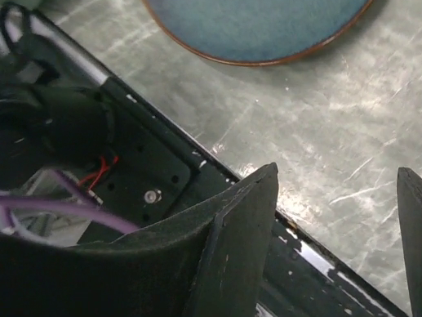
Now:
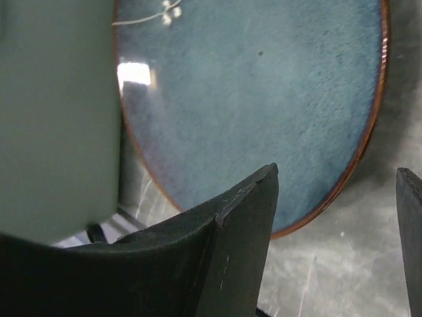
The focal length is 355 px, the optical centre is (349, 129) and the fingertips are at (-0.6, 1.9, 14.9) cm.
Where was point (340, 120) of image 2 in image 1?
[328, 15]
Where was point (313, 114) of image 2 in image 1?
[309, 5]
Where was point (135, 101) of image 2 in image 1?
out of view
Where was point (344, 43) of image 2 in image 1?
out of view
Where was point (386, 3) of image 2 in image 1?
out of view
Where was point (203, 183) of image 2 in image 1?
[189, 14]
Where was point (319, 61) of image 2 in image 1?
out of view
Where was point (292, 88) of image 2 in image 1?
out of view
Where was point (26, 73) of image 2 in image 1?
out of view
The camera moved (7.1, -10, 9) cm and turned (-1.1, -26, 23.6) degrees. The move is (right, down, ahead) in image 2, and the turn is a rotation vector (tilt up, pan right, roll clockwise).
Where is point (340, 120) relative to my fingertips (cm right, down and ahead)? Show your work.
In image 1: (328, 15)
Lens distortion: small
Corrected for the turn = (328, 15) rotated by (1.1, 26, -23.6) degrees = (442, -13)
Parallax in y = -13 − 120 = -133 px
Pixels from centre = -13 − 129 = -142 px
Depth = (focal length × move down − pixels from centre × move ahead) / parallax = (355 × (-10) − (-142) × 9) / (-133) = (-3550 − (-1278)) / (-133) = -2272 / (-133) = 17.1 cm
Right of the camera = (x − centre x) × depth / focal length = (340 − 349) × 17.1 / 355 = -0.4 cm
Down from the camera = (y − centre y) × depth / focal length = (120 − 129) × 17.1 / 355 = -0.4 cm
Offset = (right, down, depth) − fingertips = (-0.4, -0.4, 17.1) − (-0.6, 1.9, 14.9) = (0.2, -2.3, 2.2) cm
Between the fingers? no
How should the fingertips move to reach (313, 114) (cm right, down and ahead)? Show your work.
In image 1: (309, 5)
Lens distortion: small
Corrected for the turn = (309, 5) rotated by (1.1, 26, -23.6) degrees = (419, -12)
Parallax in y = -12 − 114 = -126 px
Pixels from centre = -12 − 129 = -141 px
Depth = (focal length × move down − pixels from centre × move ahead) / parallax = (355 × (-10) − (-141) × 9) / (-126) = (-3550 − (-1269)) / (-126) = -2281 / (-126) = 18.1 cm
Right of the camera = (x − centre x) × depth / focal length = (313 − 349) × 18.1 / 355 = -1.8 cm
Down from the camera = (y − centre y) × depth / focal length = (114 − 129) × 18.1 / 355 = -0.8 cm
Offset = (right, down, depth) − fingertips = (-1.8, -0.8, 18.1) − (-0.6, 1.9, 14.9) = (-1.2, -2.7, 3.2) cm
Between the fingers? no
